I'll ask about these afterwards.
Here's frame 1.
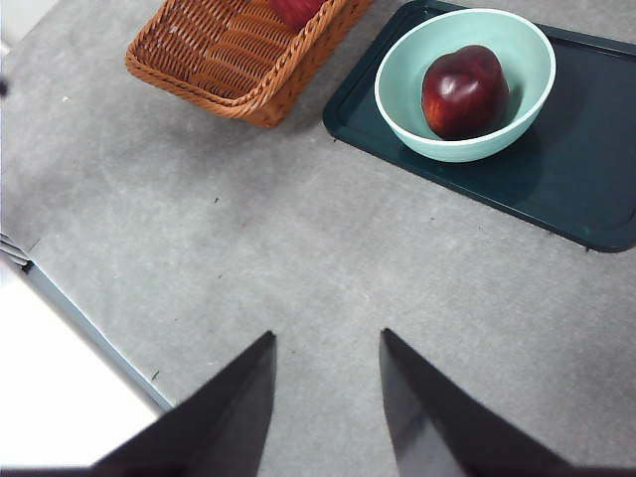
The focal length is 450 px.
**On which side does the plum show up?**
Right

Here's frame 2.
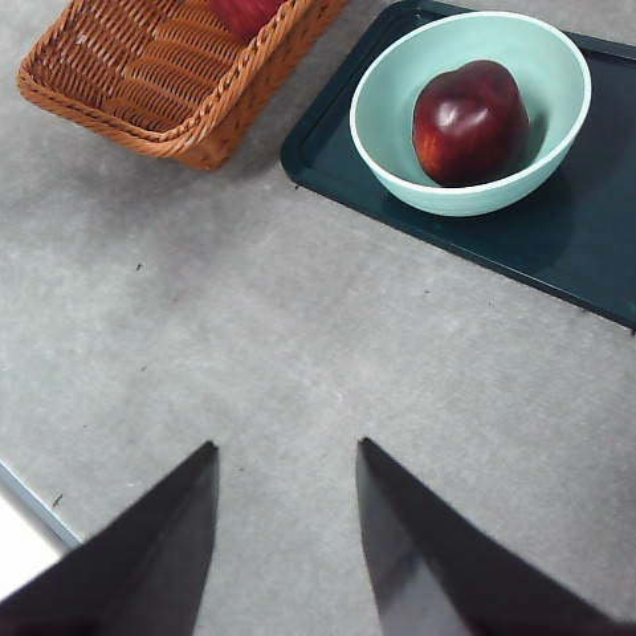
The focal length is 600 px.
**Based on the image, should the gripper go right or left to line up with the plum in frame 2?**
Right

